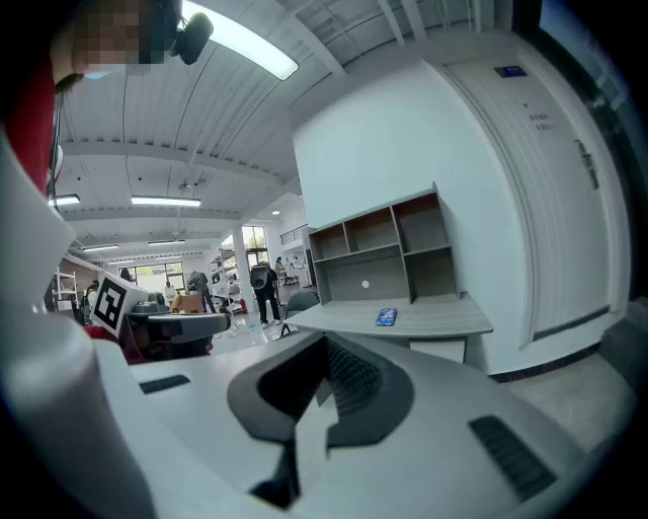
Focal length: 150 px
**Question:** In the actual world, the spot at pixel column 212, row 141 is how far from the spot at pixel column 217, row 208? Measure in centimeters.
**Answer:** Roughly 215.5 centimeters

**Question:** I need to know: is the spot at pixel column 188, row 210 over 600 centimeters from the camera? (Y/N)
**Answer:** N

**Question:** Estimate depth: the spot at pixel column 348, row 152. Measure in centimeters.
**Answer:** Roughly 99.6 centimeters

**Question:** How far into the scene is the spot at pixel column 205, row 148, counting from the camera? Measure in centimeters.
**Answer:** Roughly 151.2 centimeters

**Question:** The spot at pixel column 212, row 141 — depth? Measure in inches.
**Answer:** Roughly 57.3 inches

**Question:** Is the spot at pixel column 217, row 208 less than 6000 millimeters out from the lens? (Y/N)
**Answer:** Y

